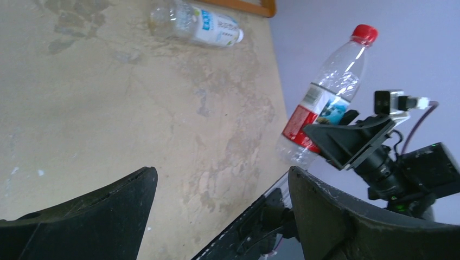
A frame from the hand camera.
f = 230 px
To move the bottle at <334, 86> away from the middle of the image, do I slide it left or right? Right
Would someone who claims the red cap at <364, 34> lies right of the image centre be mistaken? No
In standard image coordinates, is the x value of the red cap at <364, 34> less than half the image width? No
